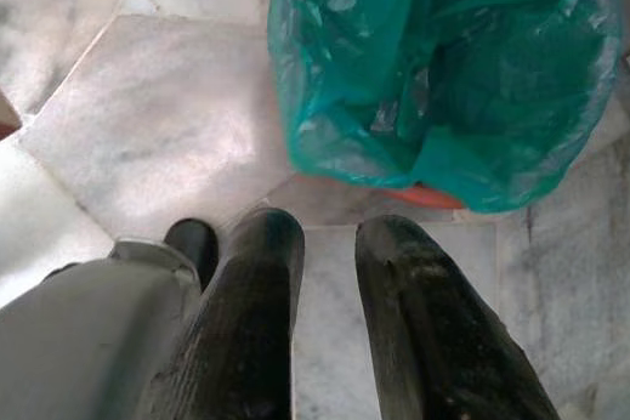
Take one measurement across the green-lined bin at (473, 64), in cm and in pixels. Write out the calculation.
True span ≈ 25.5 cm
Opposite edges: (273, 64), (616, 64)
Span in the image = 616 - 273 = 343 px
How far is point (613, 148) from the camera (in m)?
0.673
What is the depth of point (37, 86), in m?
0.585
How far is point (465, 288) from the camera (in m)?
0.068
